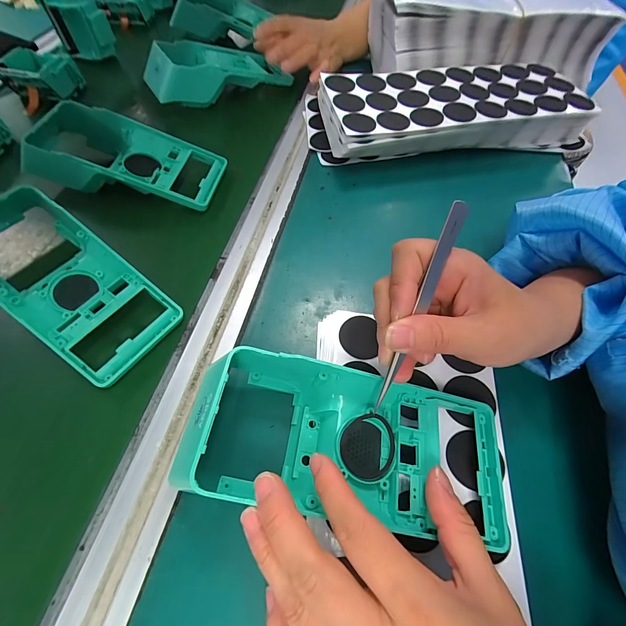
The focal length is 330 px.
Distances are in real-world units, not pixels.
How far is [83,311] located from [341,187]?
268mm

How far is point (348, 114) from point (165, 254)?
23.8 centimetres

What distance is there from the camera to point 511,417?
23.6 cm

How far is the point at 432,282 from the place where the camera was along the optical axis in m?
0.18

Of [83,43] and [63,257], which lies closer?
[63,257]

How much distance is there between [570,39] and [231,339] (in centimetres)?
58.3

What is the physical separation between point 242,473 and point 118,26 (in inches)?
29.25

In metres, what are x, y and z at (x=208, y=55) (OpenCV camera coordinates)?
(-0.144, -0.353, 0.452)

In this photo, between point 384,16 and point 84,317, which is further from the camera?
point 384,16

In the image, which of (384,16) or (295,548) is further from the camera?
(384,16)

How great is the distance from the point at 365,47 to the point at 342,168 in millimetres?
303

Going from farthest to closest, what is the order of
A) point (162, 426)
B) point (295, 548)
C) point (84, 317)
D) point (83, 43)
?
point (83, 43), point (84, 317), point (162, 426), point (295, 548)

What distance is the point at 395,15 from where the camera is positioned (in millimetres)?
384

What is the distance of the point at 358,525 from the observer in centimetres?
13.9

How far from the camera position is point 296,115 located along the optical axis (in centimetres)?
43.6

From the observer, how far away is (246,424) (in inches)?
8.86

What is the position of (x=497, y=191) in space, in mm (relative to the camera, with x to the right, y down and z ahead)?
(204, -134, 364)

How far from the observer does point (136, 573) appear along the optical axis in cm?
18.3

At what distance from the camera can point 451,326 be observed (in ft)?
0.56

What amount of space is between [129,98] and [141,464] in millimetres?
531

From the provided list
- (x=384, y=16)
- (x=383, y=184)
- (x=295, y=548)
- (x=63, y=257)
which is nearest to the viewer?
(x=295, y=548)

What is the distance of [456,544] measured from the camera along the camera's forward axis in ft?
0.51

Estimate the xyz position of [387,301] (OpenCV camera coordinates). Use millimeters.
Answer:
(42, -7, 185)
